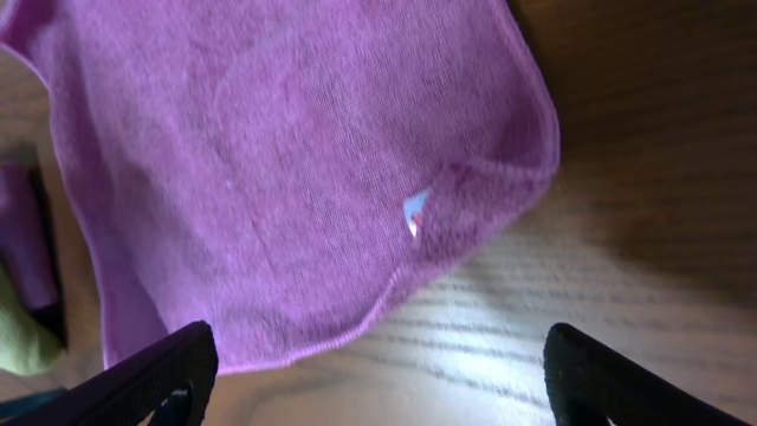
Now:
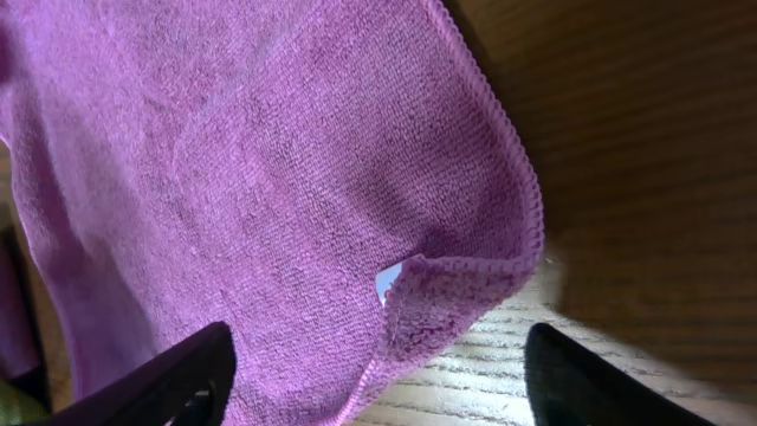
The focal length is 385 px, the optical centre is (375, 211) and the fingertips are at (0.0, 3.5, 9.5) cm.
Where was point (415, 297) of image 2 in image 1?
[449, 198]
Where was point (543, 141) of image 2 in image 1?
[563, 84]
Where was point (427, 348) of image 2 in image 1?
[452, 253]
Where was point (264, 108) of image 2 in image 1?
[310, 50]
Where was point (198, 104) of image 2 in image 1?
[244, 47]
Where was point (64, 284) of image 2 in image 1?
[94, 218]
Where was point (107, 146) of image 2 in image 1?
[147, 86]
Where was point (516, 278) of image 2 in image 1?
[535, 185]
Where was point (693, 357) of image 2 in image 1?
[693, 268]
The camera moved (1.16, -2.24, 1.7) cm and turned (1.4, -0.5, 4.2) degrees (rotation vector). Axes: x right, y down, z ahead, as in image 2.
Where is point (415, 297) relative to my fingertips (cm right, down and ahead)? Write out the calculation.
Same point in image 1: (449, 198)
Lens distortion: small
Corrected for the turn = (449, 198) rotated by (-1.4, 0.5, -4.2) degrees = (452, 202)
Disparity in y = 202 - 297 = -95 px
Pixels from centre = 202 - 211 = -9 px
Depth = (focal length · move down - pixels from centre · move ahead) / disparity = (385 · (-2.24) - (-9) · 1.7) / (-95) = (-862.4 - (-15.3)) / (-95) = -847.1 / (-95) = 8.9 cm
Right of the camera = (x - centre x) · depth / focal length = (415 - 375) · 8.9 / 385 = 0.9 cm
Down from the camera = (y - centre y) · depth / focal length = (297 - 211) · 8.9 / 385 = 2.0 cm
From the fingertips = (right, down, depth) - fingertips = (0.9, 2.0, 8.9) - (0.0, 3.5, 9.5) = (0.9, -1.5, -0.6) cm
Would the fingertips close on that exact spot? maybe
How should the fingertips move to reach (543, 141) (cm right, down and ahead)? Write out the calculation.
Same point in image 1: (563, 84)
Lens distortion: small
Corrected for the turn = (563, 84) rotated by (-1.4, 0.5, -4.2) degrees = (556, 80)
Disparity in y = 80 - 141 = -61 px
Pixels from centre = 80 - 211 = -131 px
Depth = (focal length · move down - pixels from centre · move ahead) / disparity = (385 · (-2.24) - (-131) · 1.7) / (-61) = (-862.4 - (-222.7)) / (-61) = -639.7 / (-61) = 10.5 cm
Right of the camera = (x - centre x) · depth / focal length = (543 - 375) · 10.5 / 385 = 4.6 cm
Down from the camera = (y - centre y) · depth / focal length = (141 - 211) · 10.5 / 385 = -1.9 cm
From the fingertips = (right, down, depth) - fingertips = (4.6, -1.9, 10.5) - (0.0, 3.5, 9.5) = (4.6, -5.4, 1.0) cm
Would the fingertips close on that exact spot? no
